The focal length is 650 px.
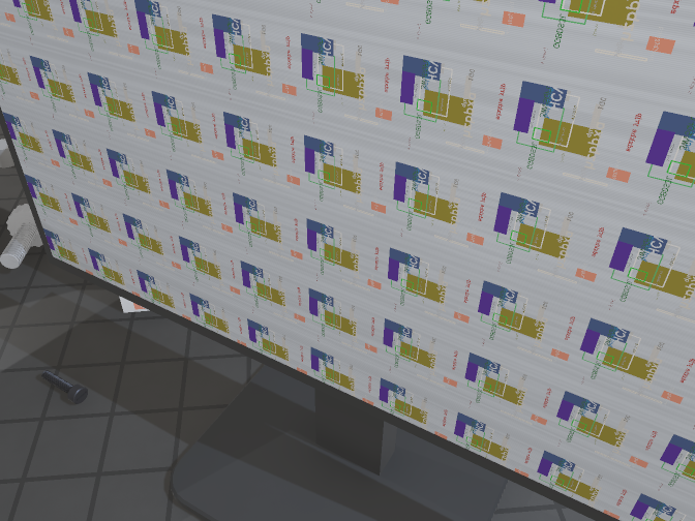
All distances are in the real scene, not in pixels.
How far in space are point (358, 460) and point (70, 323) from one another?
0.314 m

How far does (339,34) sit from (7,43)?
0.246 m

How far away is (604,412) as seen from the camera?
32.1cm

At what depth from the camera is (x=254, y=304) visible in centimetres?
42.0

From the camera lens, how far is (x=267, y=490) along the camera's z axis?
0.467 meters

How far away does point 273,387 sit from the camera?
0.541 metres

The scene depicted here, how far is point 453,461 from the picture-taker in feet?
1.604

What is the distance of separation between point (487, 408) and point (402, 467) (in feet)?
0.479

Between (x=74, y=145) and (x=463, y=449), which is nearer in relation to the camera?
(x=463, y=449)

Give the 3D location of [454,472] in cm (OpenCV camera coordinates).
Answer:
(7.9, 15.8, 48.1)

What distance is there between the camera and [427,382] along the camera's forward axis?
1.234 ft

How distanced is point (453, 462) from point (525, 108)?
1.034 ft

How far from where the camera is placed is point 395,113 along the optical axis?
0.937 ft

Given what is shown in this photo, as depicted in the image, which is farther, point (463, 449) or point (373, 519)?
point (373, 519)

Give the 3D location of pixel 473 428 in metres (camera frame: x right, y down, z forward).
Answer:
(0.073, 0.098, 0.378)

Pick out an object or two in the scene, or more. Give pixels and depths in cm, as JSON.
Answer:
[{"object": "bolt", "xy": [72, 391], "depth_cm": 52.8}, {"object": "cylinder", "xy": [1, 153], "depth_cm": 81.4}]

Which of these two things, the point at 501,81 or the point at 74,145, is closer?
the point at 501,81

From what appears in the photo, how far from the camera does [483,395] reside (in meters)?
0.358
